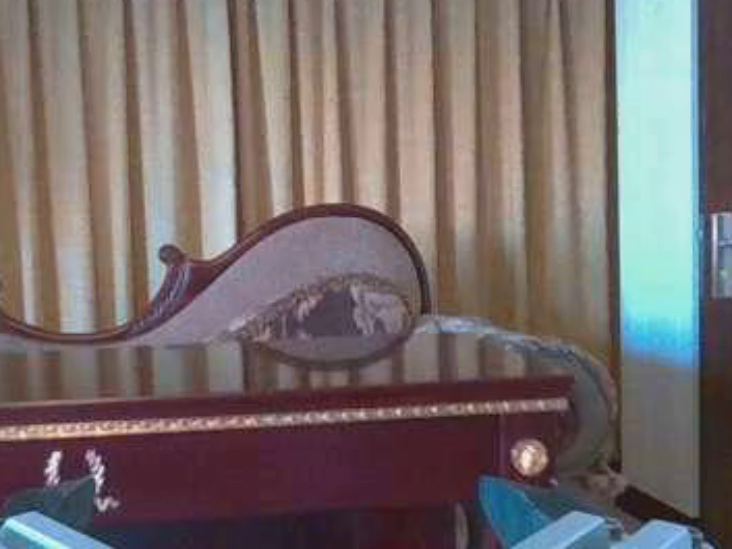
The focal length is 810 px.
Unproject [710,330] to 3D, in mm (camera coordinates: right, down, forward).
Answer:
(958, 162, 2431)

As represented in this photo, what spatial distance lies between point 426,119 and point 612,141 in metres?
0.74

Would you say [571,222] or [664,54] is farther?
[571,222]

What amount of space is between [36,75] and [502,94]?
1773 mm

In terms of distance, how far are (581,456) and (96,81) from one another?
213.7cm

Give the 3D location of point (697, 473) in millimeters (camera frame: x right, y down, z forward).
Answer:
(951, 581, 2478)

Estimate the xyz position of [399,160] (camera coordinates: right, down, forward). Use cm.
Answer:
(11.8, -43.7, 319.8)

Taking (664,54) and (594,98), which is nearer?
(664,54)

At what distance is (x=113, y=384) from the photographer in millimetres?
984

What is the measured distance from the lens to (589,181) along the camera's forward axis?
10.993ft

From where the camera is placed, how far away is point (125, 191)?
2.95 m

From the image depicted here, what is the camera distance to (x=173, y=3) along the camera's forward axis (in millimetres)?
2968

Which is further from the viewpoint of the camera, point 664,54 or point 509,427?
point 664,54

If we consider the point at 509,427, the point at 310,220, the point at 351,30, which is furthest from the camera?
the point at 351,30

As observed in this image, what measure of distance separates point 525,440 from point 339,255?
1.57 meters

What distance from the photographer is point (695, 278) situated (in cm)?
247.0

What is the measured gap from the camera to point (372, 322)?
7.538 feet

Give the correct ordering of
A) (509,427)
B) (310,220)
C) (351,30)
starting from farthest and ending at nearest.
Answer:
(351,30), (310,220), (509,427)

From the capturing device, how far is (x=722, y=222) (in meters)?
2.42

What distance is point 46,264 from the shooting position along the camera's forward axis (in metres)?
2.90

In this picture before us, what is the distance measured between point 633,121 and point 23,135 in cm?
212.1

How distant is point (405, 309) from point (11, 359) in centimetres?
134.4

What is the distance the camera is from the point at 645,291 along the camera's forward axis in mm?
2761
